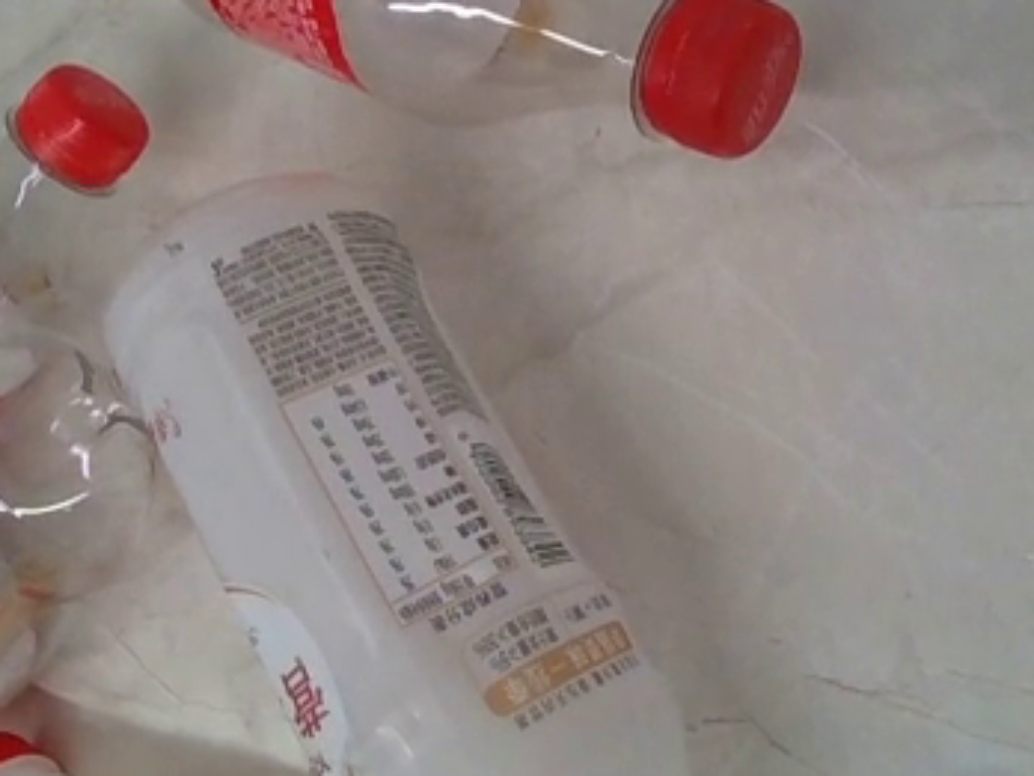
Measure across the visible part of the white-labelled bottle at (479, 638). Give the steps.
True span ≈ 6.4 cm
Opposite edges: (294, 727), (605, 578)
Apparent span = sqrt((605 - 294)^2 + (727 - 578)^2) = 345 px
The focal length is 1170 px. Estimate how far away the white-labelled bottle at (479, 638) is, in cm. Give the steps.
Depth = focal length * true span / apparent span = 1170 * 6.4 / 345 = 21.7 cm
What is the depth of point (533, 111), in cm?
24.7
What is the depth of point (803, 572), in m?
0.236
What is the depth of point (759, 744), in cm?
23.7
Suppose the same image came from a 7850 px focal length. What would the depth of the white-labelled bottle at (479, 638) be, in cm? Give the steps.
Depth = focal length * true span / apparent span = 7850 * 6.4 / 345 = 145.6 cm
